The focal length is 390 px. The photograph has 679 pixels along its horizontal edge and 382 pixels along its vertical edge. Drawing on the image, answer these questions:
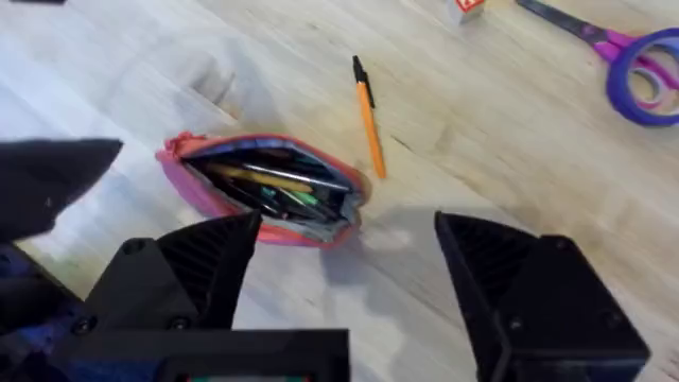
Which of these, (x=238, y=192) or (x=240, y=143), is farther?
(x=238, y=192)

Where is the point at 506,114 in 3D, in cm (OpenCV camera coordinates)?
(18.3, -8.1, 43.8)

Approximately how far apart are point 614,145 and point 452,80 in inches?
7.46

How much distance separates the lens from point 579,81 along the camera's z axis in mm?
432

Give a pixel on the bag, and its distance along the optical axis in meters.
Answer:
(265, 196), 0.424 meters

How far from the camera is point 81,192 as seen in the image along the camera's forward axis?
7.95 inches

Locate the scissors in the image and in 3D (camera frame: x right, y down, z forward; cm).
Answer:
[626,58], at (29.0, -13.0, 39.9)

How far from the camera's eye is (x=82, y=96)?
48.8 centimetres

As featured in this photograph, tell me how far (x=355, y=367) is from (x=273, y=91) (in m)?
0.33

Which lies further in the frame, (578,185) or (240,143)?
(578,185)

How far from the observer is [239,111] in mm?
468

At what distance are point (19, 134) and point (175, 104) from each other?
20.9cm

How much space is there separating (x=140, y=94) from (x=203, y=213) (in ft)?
0.56

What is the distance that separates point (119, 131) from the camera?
48.1 centimetres

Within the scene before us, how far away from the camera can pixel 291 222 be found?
1.289ft

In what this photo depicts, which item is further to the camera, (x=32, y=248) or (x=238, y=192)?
(x=32, y=248)

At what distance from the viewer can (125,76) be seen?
48.5 cm

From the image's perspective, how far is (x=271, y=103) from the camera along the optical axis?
46.5 cm

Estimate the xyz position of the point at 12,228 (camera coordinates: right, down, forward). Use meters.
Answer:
(-0.144, 0.019, 0.168)
